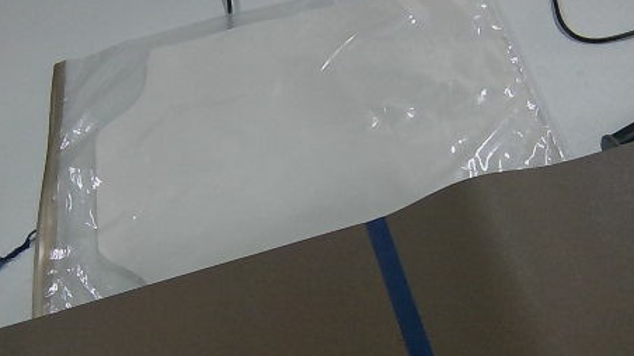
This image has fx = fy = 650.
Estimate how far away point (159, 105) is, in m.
0.52
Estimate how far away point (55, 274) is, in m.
0.46
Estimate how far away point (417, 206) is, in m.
0.32
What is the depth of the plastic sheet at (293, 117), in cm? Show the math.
Actual span ≈ 37.6 cm
Endpoints: (42, 190), (516, 53)
Apparent span = √((516 - 42)² + (190 - 53)²) = 493 px
Distance = focal length · actual span / apparent span = 650 · 37.6 / 493 = 49.6 cm
